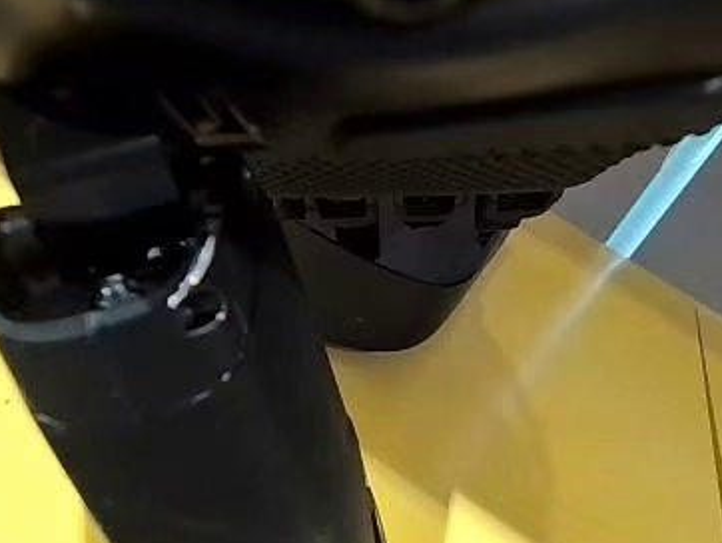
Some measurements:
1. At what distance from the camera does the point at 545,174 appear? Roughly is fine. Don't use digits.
Sixty-four millimetres.
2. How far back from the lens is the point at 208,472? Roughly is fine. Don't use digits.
Sixty-one millimetres.
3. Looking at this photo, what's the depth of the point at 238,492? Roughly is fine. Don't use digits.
Sixty-three millimetres.
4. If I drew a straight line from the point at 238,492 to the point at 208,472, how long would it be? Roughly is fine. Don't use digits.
Four millimetres.
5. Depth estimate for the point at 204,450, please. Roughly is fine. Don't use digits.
Sixty millimetres.
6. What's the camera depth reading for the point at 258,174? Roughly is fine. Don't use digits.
Sixty-three millimetres.
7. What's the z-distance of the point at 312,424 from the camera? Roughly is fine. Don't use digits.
Sixty-seven millimetres.
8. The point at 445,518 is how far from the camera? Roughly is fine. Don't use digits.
One hundred seventy-three millimetres.
